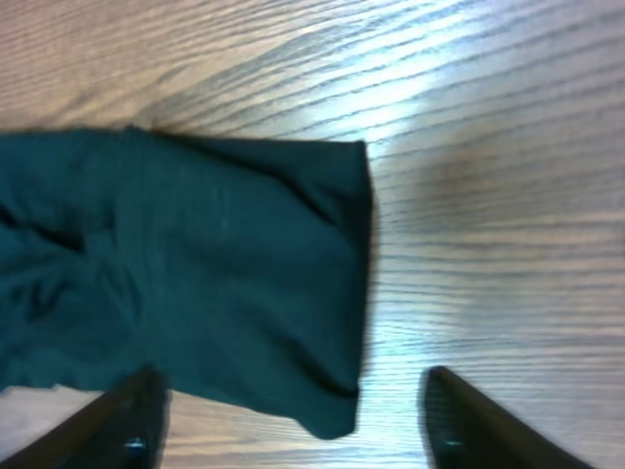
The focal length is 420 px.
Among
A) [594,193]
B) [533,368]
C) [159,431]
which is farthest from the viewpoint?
[533,368]

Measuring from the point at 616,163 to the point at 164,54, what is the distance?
0.853 ft

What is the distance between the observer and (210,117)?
26.5cm

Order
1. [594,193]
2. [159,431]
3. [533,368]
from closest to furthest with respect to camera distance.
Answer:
[159,431] < [594,193] < [533,368]

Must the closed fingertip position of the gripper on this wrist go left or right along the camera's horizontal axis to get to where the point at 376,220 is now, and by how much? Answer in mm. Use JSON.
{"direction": "right", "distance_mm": 43}

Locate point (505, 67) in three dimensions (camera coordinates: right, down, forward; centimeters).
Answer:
(9.7, -8.4, 21.5)

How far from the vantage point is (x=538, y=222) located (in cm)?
23.3

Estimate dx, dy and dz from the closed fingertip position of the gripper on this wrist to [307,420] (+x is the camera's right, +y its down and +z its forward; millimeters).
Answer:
(1, 99, 210)

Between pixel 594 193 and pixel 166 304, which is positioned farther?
pixel 166 304

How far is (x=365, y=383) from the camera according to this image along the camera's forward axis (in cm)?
29.4

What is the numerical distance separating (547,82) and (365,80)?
0.296 feet

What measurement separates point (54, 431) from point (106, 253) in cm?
27.5

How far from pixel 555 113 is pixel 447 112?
5.2 cm

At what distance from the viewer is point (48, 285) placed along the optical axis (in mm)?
338

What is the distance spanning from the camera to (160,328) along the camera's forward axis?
31.6 centimetres

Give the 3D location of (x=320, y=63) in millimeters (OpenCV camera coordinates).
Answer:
(5, -96, 237)

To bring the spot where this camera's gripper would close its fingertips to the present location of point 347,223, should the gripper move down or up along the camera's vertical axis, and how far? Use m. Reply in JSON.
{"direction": "up", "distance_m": 0.041}

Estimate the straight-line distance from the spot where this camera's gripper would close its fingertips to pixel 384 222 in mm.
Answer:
173

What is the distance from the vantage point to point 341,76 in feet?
0.78

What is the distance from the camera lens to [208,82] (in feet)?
0.84

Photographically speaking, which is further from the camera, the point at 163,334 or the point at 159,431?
the point at 163,334

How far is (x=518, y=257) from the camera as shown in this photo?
0.24m

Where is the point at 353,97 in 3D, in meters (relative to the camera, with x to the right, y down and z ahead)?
(0.023, -0.077, 0.238)

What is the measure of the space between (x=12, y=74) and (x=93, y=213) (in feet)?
0.38

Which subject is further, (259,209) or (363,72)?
(259,209)

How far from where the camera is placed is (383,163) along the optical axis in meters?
0.25
